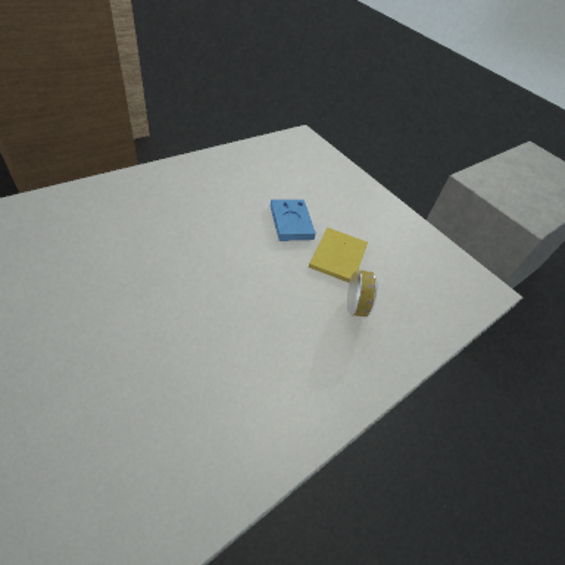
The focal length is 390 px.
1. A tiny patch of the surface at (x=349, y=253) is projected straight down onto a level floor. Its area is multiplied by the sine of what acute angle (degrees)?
90
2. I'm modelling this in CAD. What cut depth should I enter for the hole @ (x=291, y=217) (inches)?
0.2
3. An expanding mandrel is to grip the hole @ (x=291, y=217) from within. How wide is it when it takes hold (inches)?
1.6
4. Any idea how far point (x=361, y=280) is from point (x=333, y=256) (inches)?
5.7
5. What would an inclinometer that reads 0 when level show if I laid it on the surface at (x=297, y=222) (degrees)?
6
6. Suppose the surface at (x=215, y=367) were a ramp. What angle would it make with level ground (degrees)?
0
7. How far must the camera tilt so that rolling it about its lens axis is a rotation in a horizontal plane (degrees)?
41
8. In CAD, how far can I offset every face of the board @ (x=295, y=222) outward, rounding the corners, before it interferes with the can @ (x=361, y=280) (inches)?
5.8
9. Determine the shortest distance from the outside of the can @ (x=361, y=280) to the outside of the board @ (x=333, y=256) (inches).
0.9
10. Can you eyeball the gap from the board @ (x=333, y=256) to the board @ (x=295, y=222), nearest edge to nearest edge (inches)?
0.6
